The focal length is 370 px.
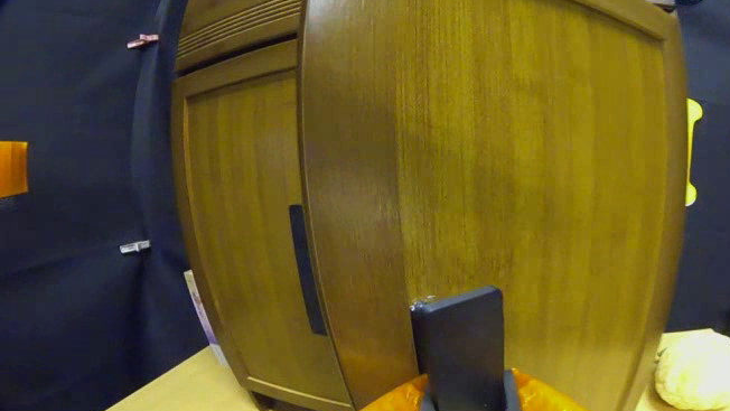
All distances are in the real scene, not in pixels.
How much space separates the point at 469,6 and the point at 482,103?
0.052 metres

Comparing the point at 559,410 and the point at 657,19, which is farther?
the point at 657,19

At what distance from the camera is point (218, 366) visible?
723 mm

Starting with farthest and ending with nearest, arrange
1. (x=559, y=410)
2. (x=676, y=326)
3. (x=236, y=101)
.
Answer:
(x=676, y=326), (x=236, y=101), (x=559, y=410)

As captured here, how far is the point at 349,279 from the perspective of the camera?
0.123 m

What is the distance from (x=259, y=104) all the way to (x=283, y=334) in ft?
0.986

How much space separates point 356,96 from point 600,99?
14.3 centimetres

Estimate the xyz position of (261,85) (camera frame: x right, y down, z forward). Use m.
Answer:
(-0.113, -0.136, 0.343)

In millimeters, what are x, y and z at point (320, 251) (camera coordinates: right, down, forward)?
(-15, 17, 118)

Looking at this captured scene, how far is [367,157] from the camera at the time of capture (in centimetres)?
12.1

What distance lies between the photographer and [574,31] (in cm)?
14.8

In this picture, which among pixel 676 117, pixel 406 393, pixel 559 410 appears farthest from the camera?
pixel 676 117

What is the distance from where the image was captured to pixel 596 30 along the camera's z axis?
15.1 centimetres

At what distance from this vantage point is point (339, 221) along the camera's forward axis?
0.120 m

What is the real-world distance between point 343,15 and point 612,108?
0.162 meters

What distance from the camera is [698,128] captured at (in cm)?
59.8

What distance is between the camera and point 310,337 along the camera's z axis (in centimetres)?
40.1

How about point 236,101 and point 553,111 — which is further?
point 236,101

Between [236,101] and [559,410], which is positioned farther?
[236,101]

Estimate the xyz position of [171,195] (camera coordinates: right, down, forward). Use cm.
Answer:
(-54.9, -3.3, 90.5)

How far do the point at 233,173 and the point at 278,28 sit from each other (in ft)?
0.580

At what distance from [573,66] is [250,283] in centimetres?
40.6

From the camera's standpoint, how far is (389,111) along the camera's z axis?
0.120 metres
